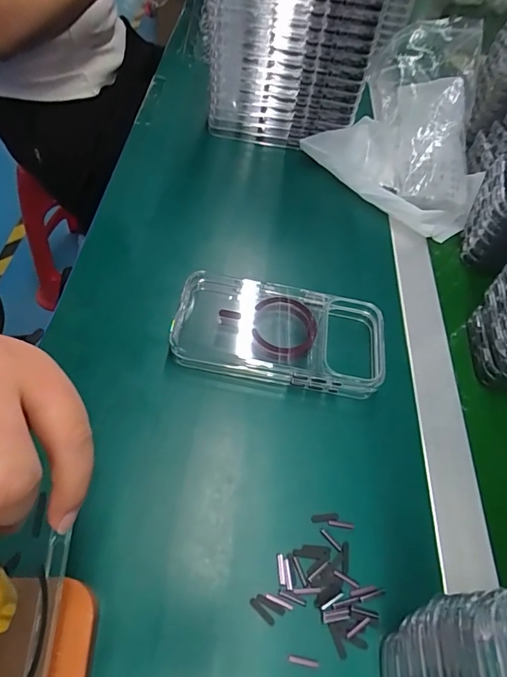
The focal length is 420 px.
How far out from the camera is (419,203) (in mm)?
455

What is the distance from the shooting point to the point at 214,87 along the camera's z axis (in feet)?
1.504

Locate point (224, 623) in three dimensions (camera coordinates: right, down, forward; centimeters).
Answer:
(-1.7, 16.5, 24.5)

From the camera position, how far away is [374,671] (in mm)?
240

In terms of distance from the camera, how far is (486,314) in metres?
0.369

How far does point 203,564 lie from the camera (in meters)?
0.259

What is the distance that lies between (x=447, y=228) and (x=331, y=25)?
23.5 cm

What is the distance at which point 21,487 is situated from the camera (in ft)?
0.391

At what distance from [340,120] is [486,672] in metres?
0.486

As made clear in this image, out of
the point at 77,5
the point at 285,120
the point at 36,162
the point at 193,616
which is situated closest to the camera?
the point at 193,616

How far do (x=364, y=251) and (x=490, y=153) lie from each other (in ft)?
0.535

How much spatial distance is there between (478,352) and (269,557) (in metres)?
0.251

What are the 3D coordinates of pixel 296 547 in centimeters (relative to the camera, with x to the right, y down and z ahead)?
(2.7, 13.4, 26.9)

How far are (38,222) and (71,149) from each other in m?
0.313

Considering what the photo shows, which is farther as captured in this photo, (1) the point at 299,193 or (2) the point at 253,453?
(1) the point at 299,193

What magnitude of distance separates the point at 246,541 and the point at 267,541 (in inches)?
0.52

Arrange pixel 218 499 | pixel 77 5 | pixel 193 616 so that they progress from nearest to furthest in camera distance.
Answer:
pixel 193 616 → pixel 218 499 → pixel 77 5

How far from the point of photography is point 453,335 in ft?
1.387

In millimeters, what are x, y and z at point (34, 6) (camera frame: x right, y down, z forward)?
(-276, -417, 528)

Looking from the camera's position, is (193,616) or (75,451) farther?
(193,616)

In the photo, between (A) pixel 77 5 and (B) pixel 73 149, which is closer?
(A) pixel 77 5

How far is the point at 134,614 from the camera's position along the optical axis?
0.242m

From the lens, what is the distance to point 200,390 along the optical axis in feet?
1.062
